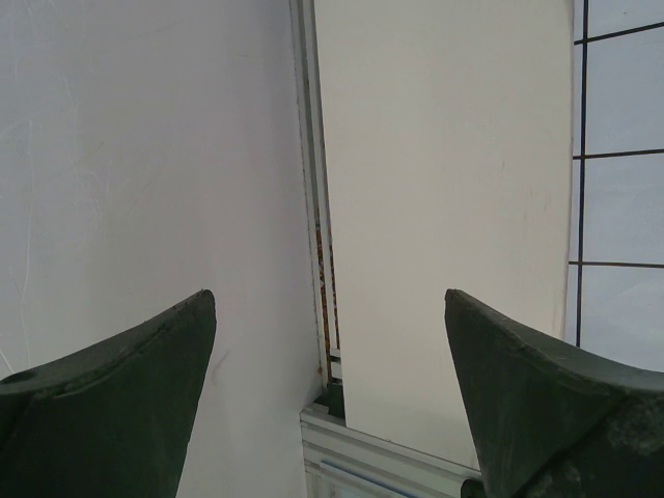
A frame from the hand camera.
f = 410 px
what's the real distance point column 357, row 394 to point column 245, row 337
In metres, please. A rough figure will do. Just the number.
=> 0.15
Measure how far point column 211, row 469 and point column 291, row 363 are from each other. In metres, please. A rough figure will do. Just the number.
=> 0.15
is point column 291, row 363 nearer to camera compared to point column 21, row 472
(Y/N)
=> N
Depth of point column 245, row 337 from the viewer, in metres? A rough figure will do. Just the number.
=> 0.44
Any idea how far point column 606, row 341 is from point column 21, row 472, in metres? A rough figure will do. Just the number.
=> 0.37
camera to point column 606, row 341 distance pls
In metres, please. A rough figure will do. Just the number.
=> 0.32
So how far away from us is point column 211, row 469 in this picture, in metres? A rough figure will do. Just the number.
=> 0.41
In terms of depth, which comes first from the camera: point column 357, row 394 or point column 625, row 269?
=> point column 625, row 269
